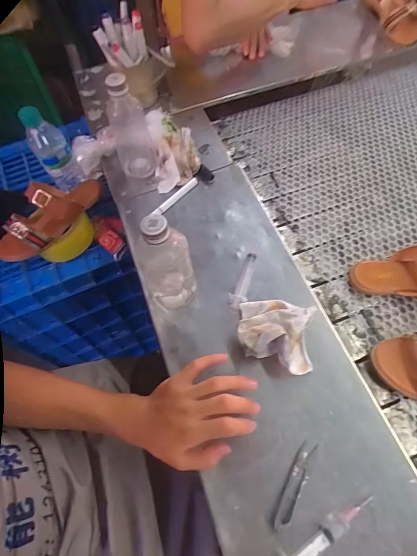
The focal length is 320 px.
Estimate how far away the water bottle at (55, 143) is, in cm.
61.8
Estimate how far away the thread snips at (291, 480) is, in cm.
38.2
